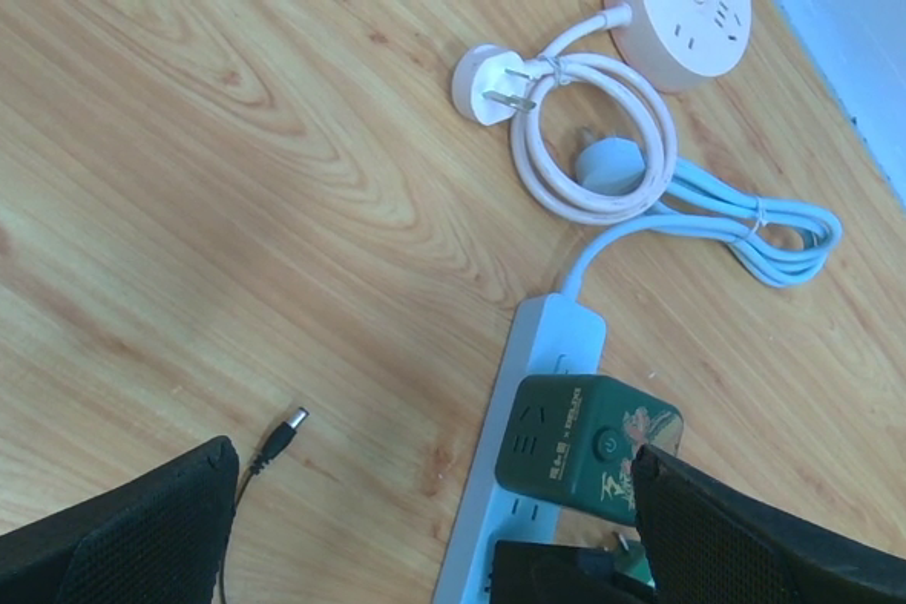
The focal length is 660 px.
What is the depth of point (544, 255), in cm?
36.8
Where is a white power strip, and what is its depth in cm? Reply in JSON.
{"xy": [558, 330], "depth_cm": 33.8}
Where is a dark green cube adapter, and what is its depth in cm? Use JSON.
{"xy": [581, 422], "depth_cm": 27.1}
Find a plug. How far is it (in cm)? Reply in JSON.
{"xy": [491, 75], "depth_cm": 31.8}
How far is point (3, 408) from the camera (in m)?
0.24
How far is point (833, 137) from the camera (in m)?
0.51
